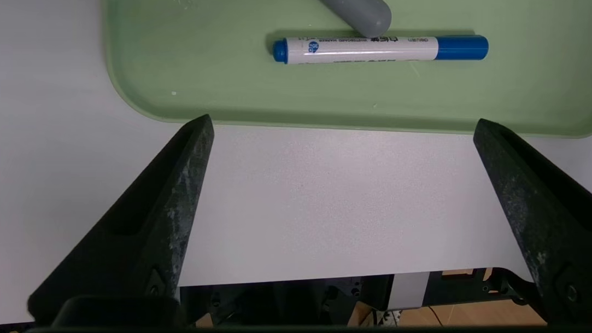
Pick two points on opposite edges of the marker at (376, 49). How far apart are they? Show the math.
Physical size ≈ 14.7 cm
Opposite edges: (270, 51), (488, 48)
Apparent size = sqrt((488 - 270)^2 + (51 - 48)^2) = 218 px
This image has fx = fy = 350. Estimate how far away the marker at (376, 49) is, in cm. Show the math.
Depth = focal length * physical size / apparent size = 350 * 14.7 / 218 = 23.6 cm
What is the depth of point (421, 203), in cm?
29.5
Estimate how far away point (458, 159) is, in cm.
28.6
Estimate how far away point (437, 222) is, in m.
0.306
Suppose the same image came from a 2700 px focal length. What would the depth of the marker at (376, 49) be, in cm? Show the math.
Depth = focal length * physical size / apparent size = 2700 * 14.7 / 218 = 182.1 cm
